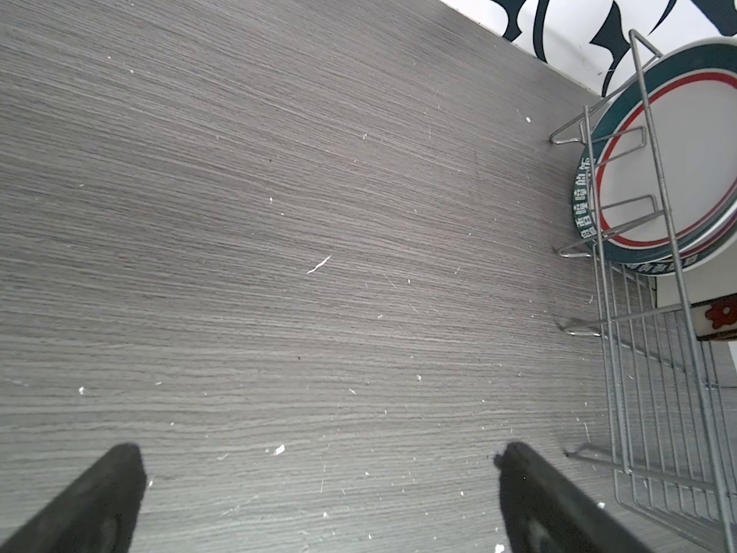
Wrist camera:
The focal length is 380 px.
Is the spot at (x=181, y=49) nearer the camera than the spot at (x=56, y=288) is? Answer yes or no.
No
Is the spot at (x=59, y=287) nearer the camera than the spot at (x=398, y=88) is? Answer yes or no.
Yes
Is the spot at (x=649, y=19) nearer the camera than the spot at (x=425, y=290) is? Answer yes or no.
No
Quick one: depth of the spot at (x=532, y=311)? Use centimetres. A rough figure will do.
41 centimetres
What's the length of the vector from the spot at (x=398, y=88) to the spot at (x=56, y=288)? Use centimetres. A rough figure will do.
33 centimetres
